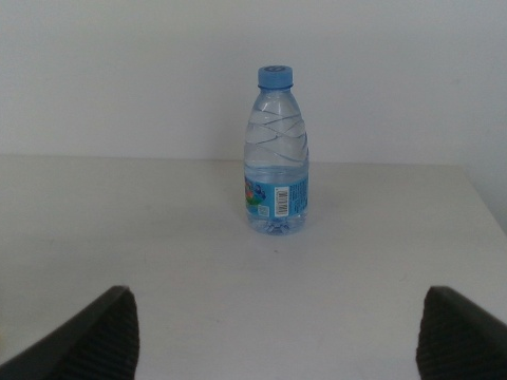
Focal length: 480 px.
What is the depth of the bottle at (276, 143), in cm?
47.7
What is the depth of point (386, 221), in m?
0.522
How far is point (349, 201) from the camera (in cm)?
56.4
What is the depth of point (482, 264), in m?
0.450
